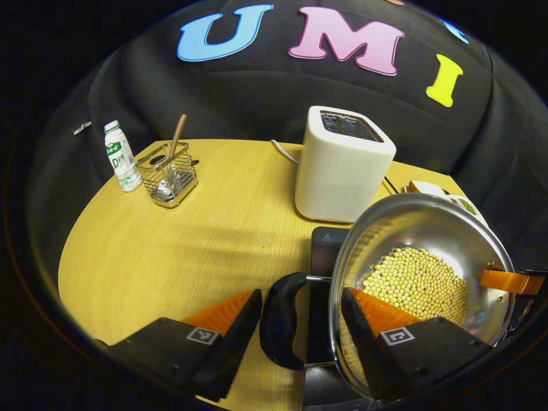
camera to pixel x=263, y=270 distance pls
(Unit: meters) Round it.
Approx. 0.24 meters
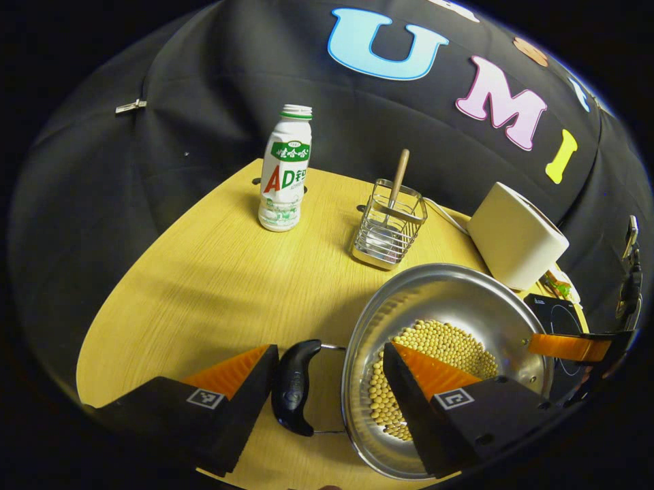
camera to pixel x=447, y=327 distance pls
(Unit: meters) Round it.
Approx. 0.23 meters
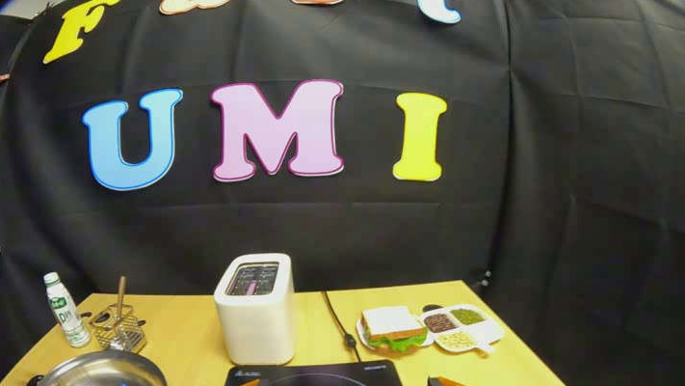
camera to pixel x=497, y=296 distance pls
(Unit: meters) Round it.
Approx. 1.00 meters
